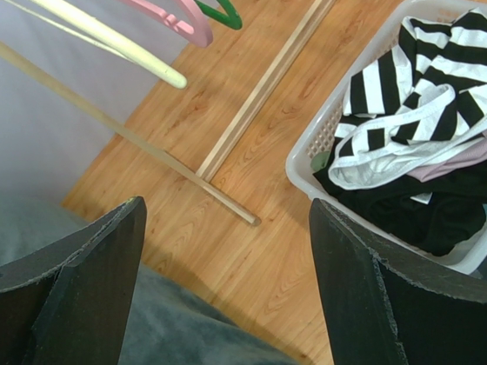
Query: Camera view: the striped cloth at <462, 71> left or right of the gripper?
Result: To reach the striped cloth at <462, 71>, the hand has to go right.
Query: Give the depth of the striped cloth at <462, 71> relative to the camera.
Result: As far as I can tell, the striped cloth at <462, 71> is 0.427 meters from the camera.
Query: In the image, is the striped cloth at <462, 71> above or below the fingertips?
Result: In the image, the striped cloth at <462, 71> is above the fingertips.
